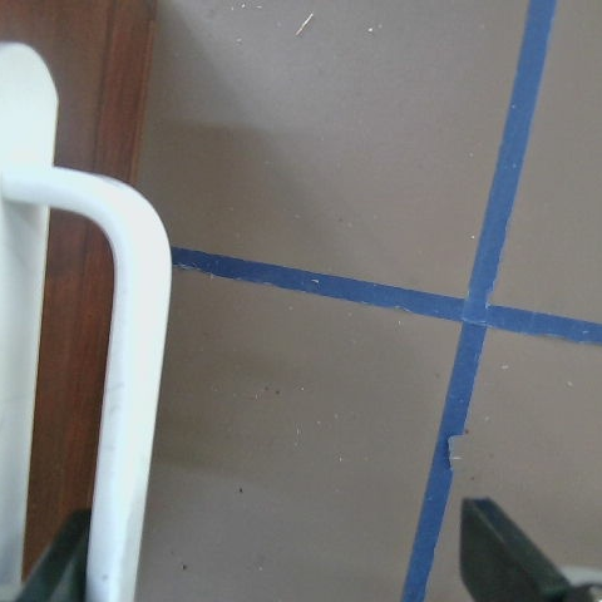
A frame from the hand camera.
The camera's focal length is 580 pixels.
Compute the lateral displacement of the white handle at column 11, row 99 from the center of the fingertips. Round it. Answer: Should be 6 centimeters to the left.
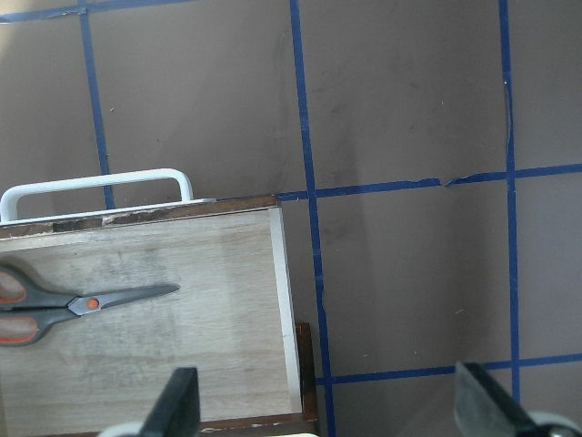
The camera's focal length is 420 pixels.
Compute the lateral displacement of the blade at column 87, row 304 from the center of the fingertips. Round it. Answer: Should be 21 centimeters to the left.
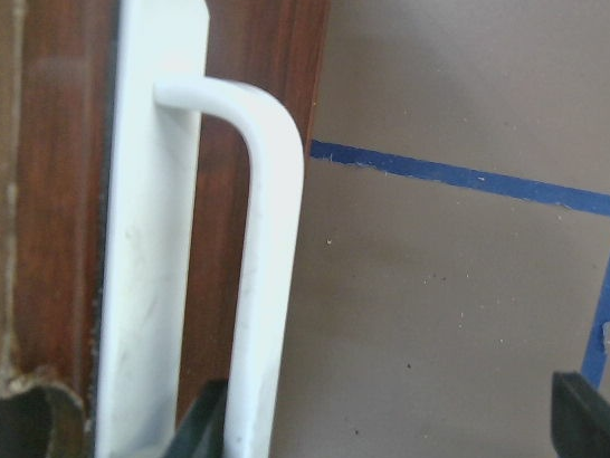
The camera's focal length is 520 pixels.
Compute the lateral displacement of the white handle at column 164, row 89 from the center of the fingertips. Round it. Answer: Should be 5 centimeters to the left.
